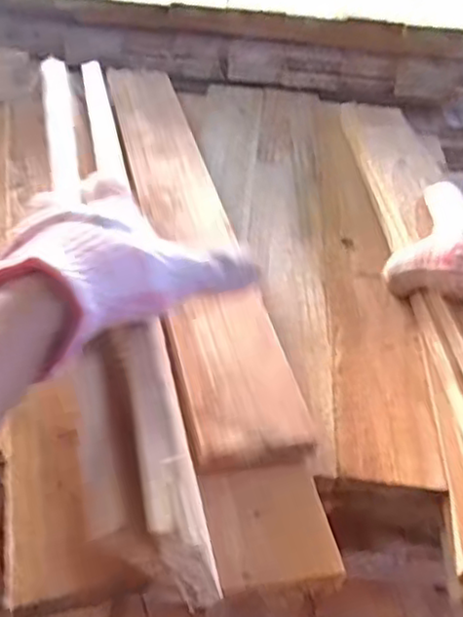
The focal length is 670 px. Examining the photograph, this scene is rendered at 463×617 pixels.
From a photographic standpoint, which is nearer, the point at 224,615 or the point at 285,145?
the point at 224,615

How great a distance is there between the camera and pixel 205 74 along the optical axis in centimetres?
75.6

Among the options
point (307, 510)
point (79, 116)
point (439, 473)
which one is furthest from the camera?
point (79, 116)

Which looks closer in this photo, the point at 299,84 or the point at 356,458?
the point at 356,458

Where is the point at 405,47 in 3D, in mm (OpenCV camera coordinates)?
(182, -273, 713)

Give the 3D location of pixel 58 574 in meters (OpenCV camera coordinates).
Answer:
(-0.077, 0.119, 0.295)

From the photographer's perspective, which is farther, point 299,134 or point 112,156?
point 299,134

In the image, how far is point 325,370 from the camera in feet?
1.413

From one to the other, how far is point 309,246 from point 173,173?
0.405ft

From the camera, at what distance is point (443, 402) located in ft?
1.369

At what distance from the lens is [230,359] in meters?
0.386

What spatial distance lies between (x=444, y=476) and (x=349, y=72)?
0.499 metres

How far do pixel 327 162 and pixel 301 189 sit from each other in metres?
0.056

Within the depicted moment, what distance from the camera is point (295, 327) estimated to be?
45.8cm

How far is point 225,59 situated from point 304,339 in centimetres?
41.9

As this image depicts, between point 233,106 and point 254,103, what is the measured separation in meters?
0.027

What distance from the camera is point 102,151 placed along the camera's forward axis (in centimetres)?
48.6

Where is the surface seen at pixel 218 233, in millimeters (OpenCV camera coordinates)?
(-9, -54, 480)

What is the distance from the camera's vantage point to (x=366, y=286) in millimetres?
501

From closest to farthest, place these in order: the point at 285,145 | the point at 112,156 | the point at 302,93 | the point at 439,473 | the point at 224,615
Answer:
the point at 439,473 < the point at 224,615 < the point at 112,156 < the point at 285,145 < the point at 302,93

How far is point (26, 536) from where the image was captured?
30.5cm

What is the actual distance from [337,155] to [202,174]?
0.555 ft

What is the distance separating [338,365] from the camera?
17.19 inches
